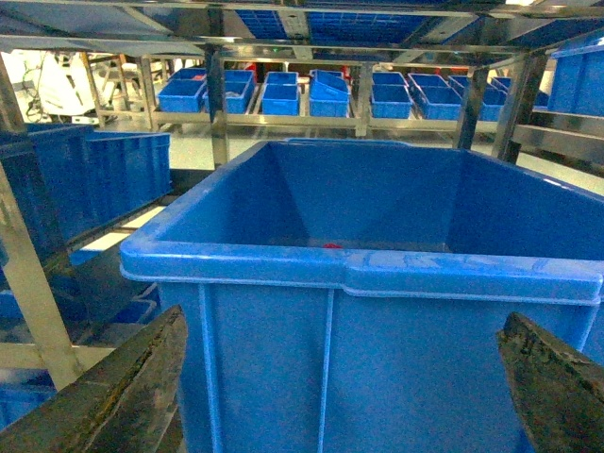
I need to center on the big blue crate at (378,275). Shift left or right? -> right
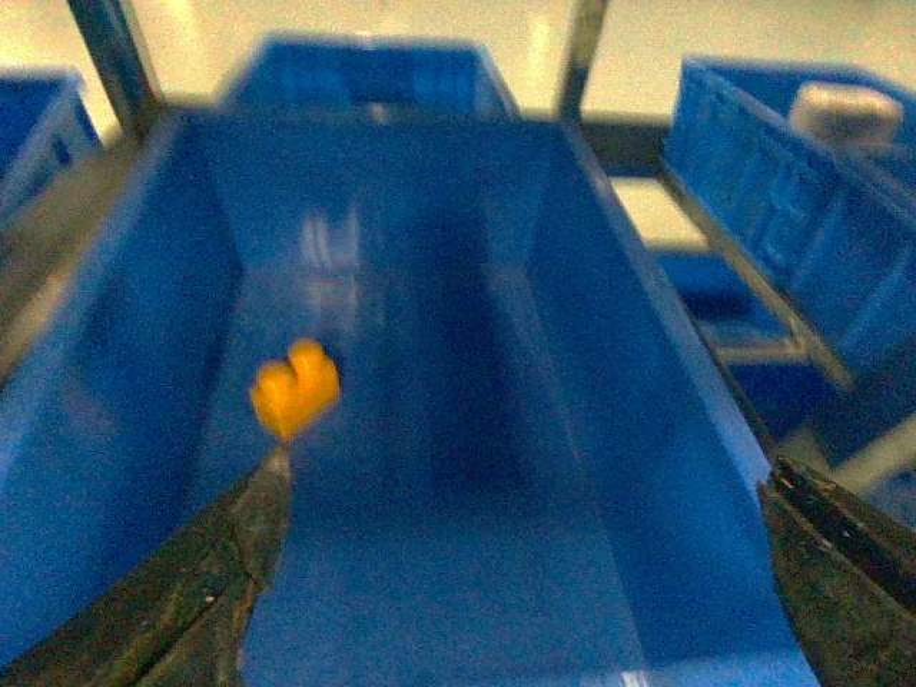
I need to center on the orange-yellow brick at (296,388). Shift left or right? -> left
